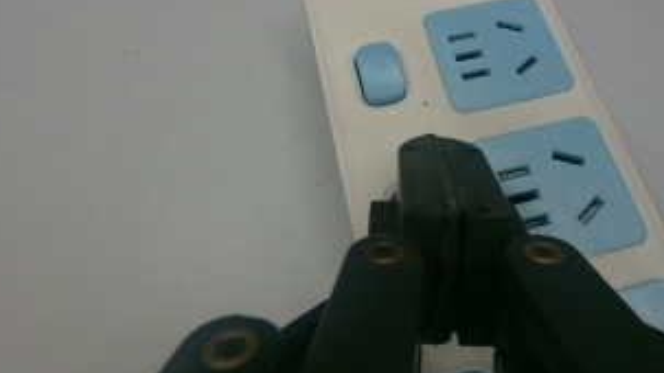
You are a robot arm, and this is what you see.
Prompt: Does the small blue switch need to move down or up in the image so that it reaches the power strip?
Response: up

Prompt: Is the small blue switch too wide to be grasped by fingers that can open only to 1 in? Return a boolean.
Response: false

